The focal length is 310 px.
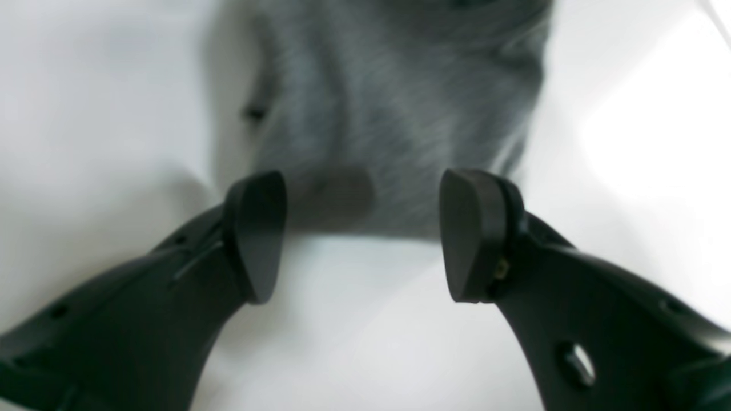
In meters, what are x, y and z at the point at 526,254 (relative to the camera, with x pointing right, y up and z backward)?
(0.037, -0.011, -0.074)

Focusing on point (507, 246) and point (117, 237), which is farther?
point (117, 237)

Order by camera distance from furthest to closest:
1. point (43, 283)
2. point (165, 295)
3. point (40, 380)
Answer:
point (43, 283) > point (165, 295) > point (40, 380)

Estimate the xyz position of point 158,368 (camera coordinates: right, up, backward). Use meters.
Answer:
(-0.043, -0.032, -0.061)

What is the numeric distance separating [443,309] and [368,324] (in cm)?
4.5

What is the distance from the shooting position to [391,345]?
0.558ft

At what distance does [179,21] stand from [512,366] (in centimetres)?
28.0

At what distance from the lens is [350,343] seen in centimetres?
16.5

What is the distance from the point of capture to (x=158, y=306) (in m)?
0.061

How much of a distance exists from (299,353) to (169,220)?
92 mm

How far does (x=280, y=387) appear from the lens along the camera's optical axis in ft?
0.497

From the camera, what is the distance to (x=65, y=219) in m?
0.140

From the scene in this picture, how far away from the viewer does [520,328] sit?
0.079 m

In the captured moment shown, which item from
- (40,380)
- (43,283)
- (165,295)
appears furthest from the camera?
(43,283)

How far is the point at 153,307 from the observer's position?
0.197ft

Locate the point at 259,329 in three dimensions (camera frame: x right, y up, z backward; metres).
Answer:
(-0.056, -0.061, -0.155)

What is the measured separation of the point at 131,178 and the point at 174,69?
0.065m

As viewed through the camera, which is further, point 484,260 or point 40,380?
point 484,260

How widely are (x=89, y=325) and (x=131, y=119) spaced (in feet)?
0.489

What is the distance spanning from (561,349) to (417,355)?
117 millimetres

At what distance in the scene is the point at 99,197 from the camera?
0.146 m

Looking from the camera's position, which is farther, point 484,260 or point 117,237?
point 117,237

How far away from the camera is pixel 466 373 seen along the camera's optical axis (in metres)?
0.176
